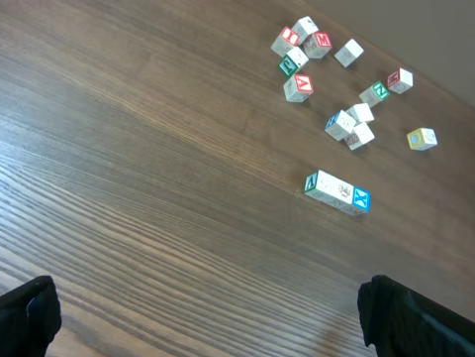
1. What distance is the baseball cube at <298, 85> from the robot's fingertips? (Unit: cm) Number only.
44.2
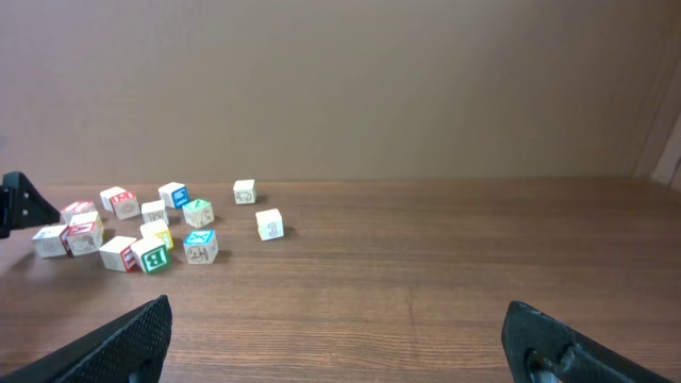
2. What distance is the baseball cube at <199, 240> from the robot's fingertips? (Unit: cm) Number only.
35.8
